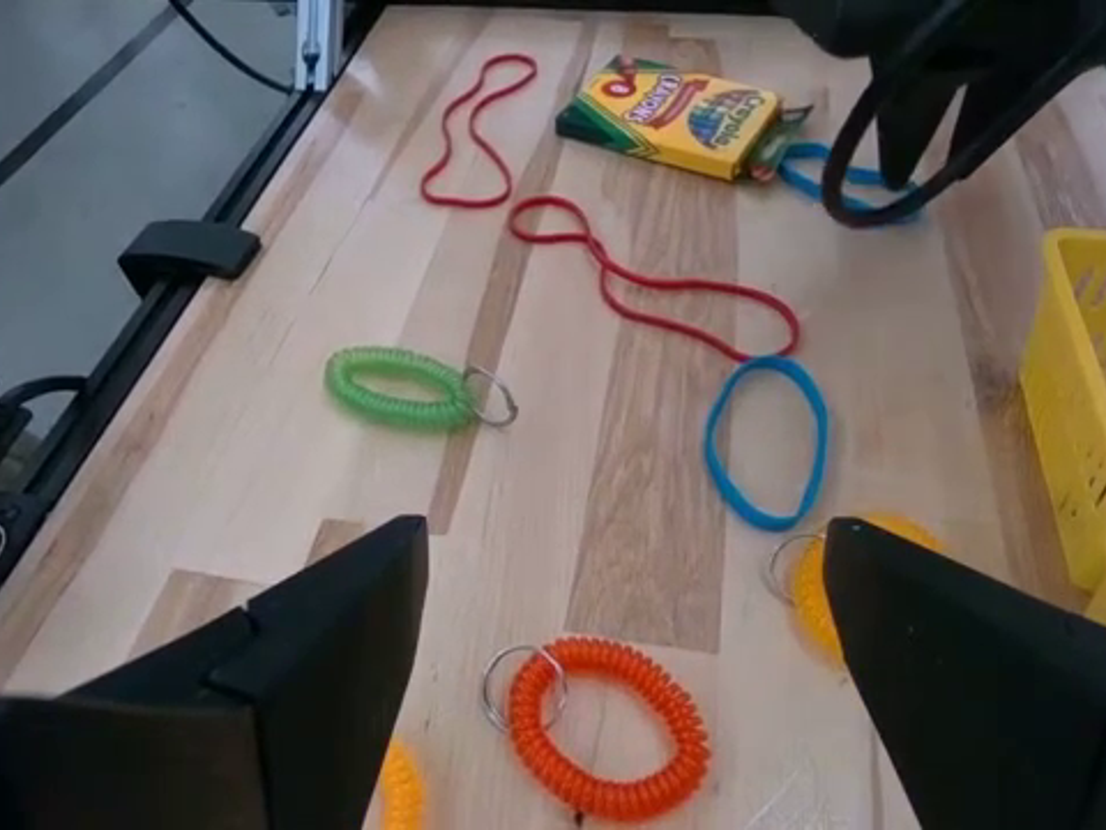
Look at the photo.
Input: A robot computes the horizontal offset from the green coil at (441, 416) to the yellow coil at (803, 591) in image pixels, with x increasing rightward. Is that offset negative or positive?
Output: Positive
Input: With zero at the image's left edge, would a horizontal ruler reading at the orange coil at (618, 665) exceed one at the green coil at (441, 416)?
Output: Yes
